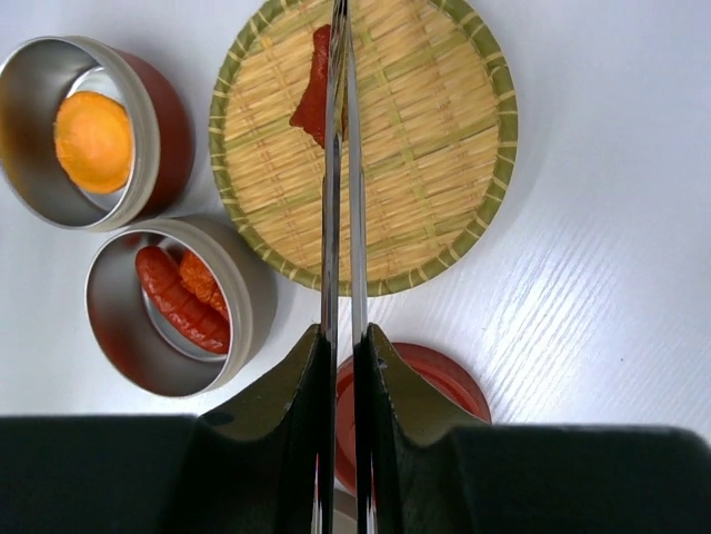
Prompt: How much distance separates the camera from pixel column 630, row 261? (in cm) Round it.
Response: 24 cm

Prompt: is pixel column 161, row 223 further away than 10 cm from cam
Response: Yes

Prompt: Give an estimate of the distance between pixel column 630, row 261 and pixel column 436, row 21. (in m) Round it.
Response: 0.16 m

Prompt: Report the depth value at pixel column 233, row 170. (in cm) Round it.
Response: 27 cm

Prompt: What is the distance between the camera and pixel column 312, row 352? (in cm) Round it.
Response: 11 cm

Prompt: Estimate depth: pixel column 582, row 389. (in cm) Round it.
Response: 26 cm

